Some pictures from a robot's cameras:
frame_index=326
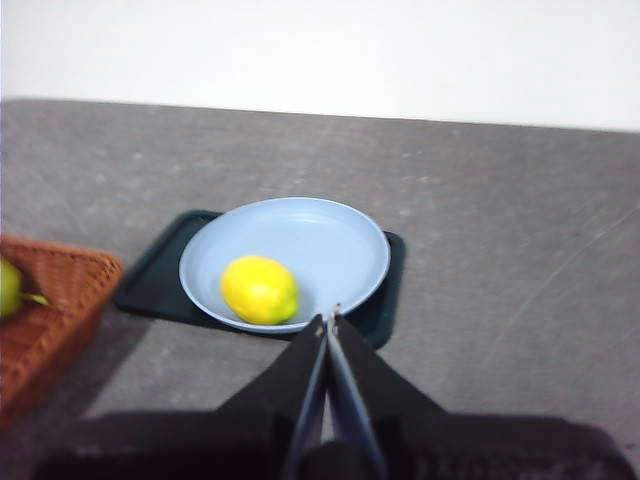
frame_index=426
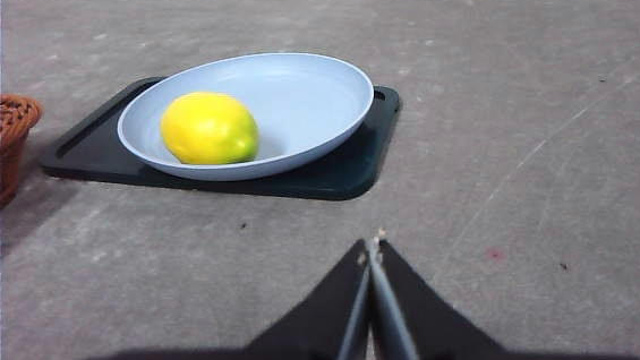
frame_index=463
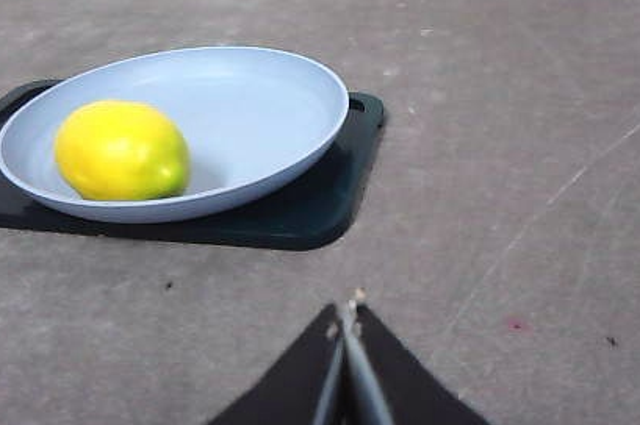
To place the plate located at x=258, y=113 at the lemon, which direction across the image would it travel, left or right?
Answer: left
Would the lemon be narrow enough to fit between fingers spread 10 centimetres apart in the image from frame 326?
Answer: yes
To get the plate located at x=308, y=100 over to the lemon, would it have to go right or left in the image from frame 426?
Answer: left
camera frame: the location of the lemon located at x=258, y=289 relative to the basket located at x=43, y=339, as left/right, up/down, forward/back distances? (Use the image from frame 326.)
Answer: 14.4 centimetres right, 3.0 centimetres up and 4.8 centimetres forward
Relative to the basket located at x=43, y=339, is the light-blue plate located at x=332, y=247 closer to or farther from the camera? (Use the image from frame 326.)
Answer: farther
